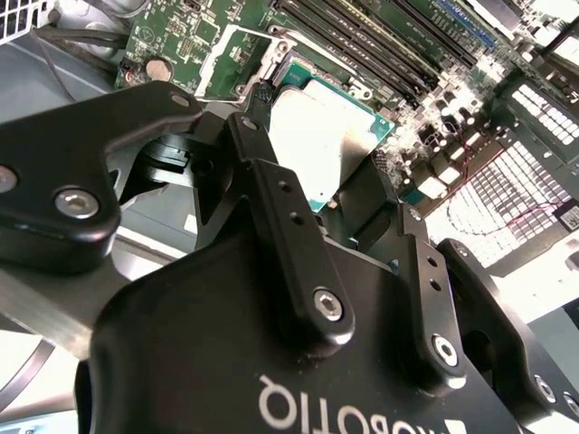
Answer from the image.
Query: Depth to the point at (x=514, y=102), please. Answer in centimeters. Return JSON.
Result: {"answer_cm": 29.0}
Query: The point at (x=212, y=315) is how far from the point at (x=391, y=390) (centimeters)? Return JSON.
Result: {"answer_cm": 3.8}
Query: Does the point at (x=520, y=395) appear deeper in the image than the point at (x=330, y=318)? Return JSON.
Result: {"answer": true}
